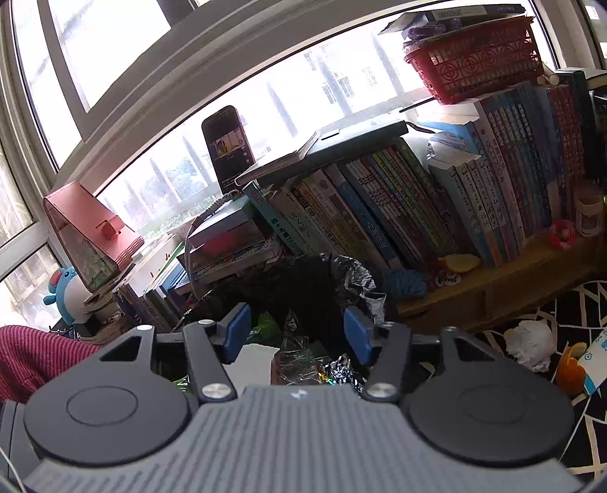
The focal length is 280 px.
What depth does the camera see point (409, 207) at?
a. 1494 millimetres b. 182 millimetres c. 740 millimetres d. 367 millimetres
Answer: d. 367 millimetres
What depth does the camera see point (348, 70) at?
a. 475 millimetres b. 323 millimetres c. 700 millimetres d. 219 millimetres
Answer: a. 475 millimetres
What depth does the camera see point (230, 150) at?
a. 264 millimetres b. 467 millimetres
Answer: b. 467 millimetres
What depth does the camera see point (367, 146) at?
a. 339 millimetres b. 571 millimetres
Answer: a. 339 millimetres
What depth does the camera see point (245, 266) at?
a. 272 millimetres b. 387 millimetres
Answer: b. 387 millimetres
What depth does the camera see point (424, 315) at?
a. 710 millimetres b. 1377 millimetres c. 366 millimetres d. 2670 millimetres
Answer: c. 366 millimetres
